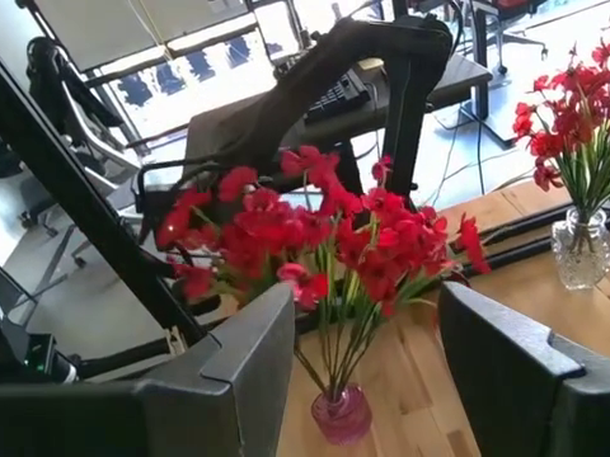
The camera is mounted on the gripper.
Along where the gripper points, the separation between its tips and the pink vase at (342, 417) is 29 cm.
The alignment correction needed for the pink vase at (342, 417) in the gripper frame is 1 cm left and 33 cm down.
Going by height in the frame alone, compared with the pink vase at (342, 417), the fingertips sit higher.
